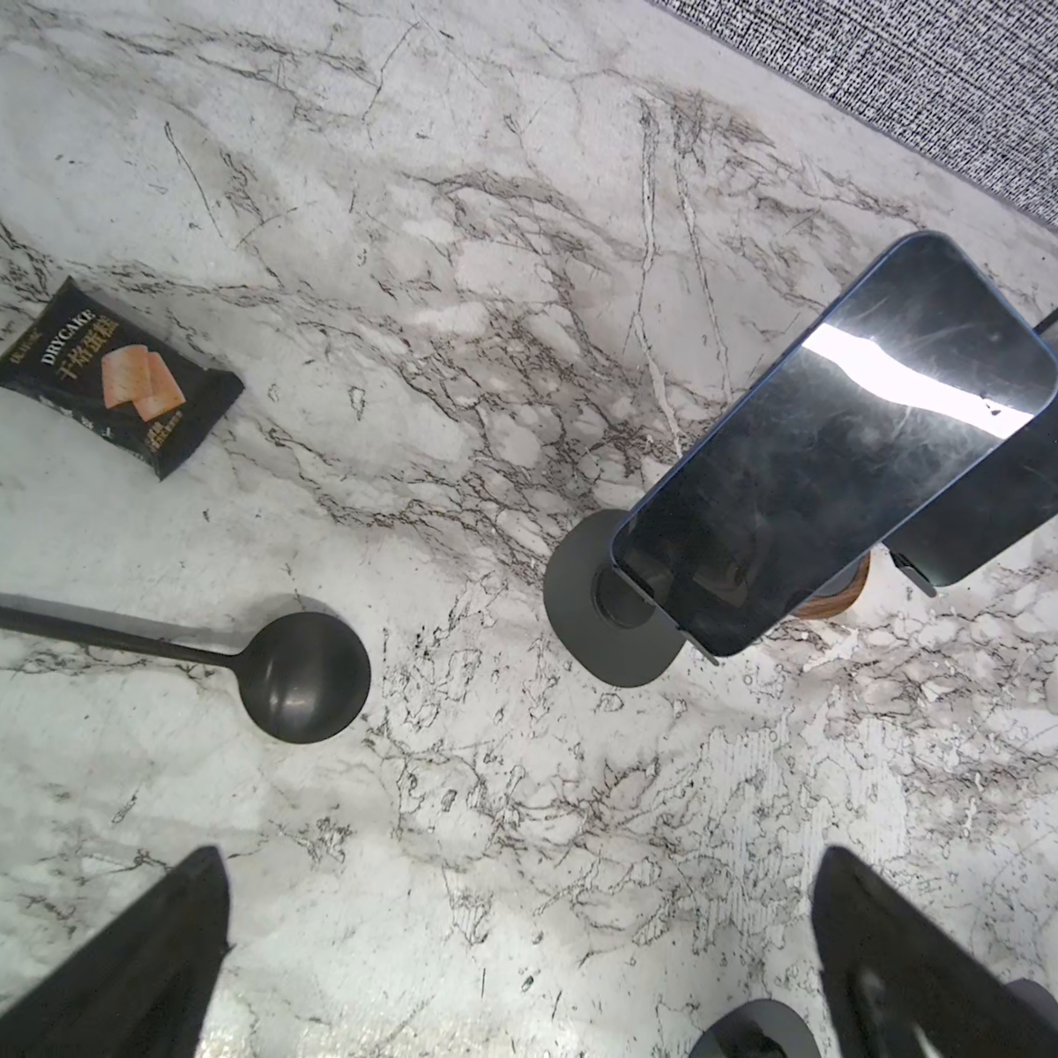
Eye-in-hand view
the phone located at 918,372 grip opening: 2.7 in
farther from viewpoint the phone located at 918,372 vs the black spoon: The black spoon
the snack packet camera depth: 9.0 in
